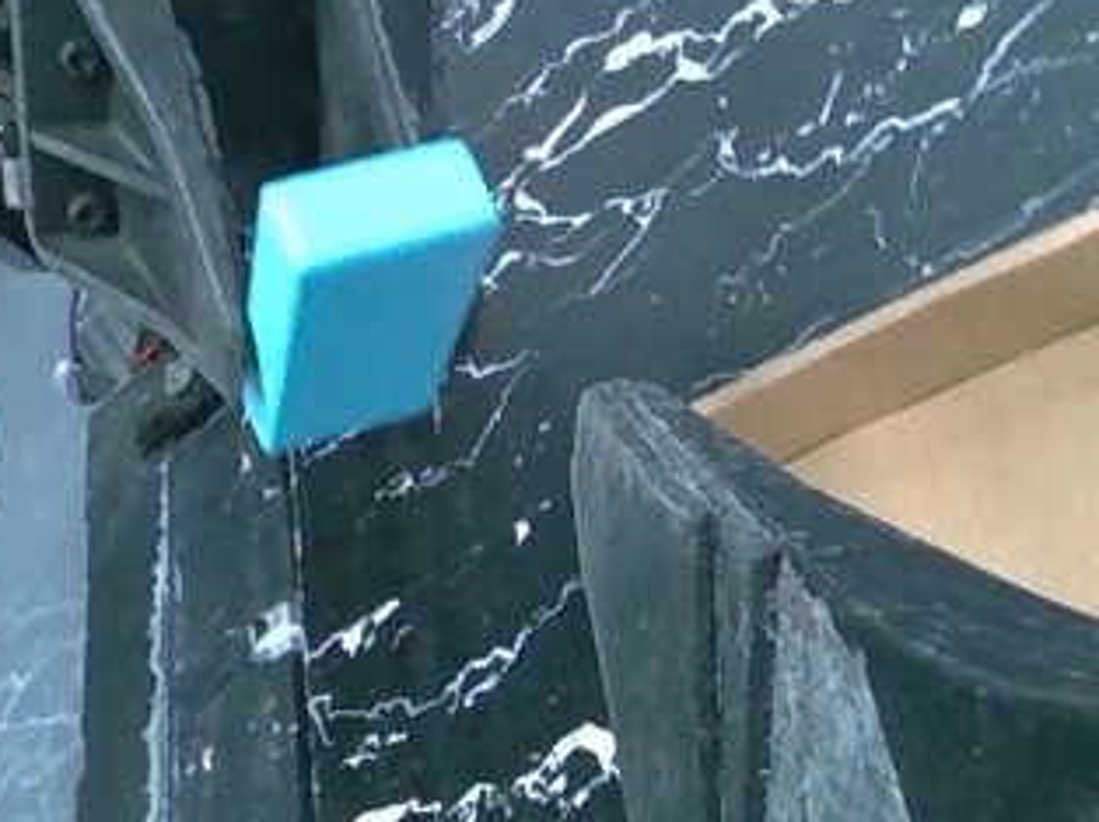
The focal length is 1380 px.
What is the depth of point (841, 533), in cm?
9.5
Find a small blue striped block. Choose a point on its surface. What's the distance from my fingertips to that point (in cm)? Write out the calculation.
Where the fingertips would meet: at (270, 406), depth ≈ 14.9 cm
Small blue striped block: at (369, 253), depth ≈ 17.5 cm
Forward = object depth - fingertip depth = 17.5 - 14.9 = 2.6 cm
Right of the fingertips ≈ 1.1 cm
Down from the fingertips ≈ -1.6 cm
Distance = sqrt(forward^2 + right^2 + down^2) = sqrt(2.6^2 + 1.1^2 + (-1.6)^2) = 3.2 cm
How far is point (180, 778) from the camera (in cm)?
48.6
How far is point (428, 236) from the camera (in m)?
0.177
